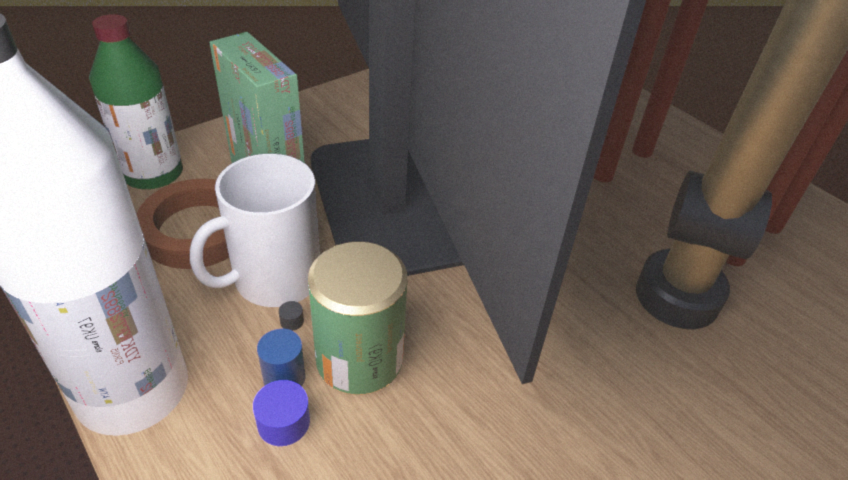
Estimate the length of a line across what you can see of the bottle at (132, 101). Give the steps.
True size ~ 6.4 cm
Edges: (100, 112), (163, 91)
Size in the image = sqrt((163 - 100)**2 + (112 - 91)**2) = 66 px
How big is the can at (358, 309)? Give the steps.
True size ~ 12.5 cm
Edges: (358, 242), (358, 394)
Size in the image = 394 - 242 = 152 px
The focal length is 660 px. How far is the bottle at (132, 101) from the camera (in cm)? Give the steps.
Distance from the camera = focal length * true size / size in the image = 660 * 6.4 / 66 = 64.0 cm
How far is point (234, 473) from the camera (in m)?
0.488
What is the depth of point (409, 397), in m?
0.543
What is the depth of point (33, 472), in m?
1.342
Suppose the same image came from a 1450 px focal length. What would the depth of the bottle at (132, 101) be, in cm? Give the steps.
Distance from the camera = focal length * true size / size in the image = 1450 * 6.4 / 66 = 140.6 cm
